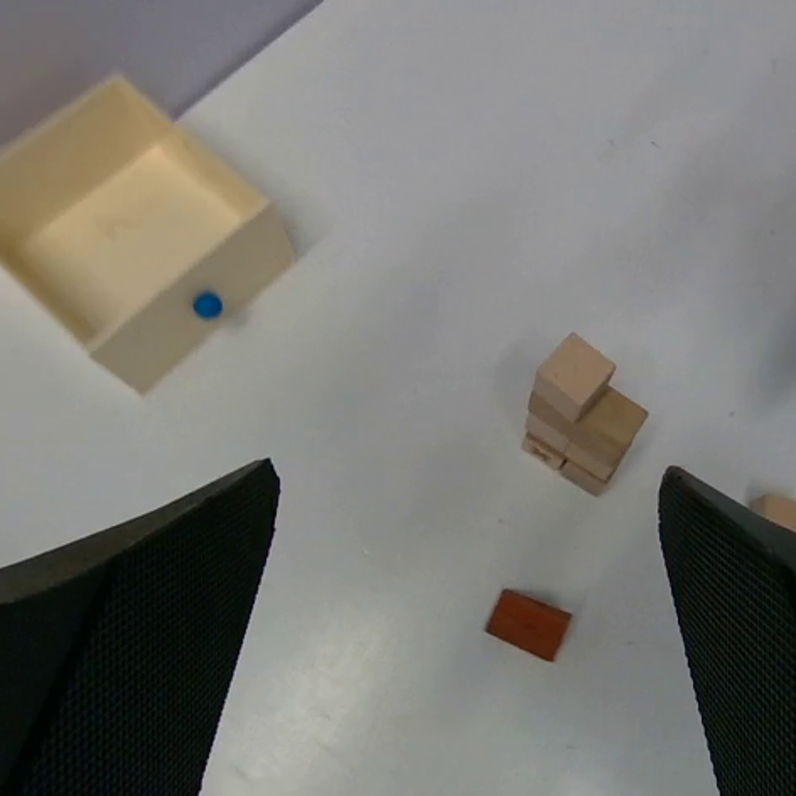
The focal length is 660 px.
Which half of the frame is the worse place to drop a tool that must not touch the box at (130, 231), right or left?
Answer:
left
If the goal is to get the box at (130, 231) farther from the photo's vertical midline, should I tap its right or left side?
Answer:
right
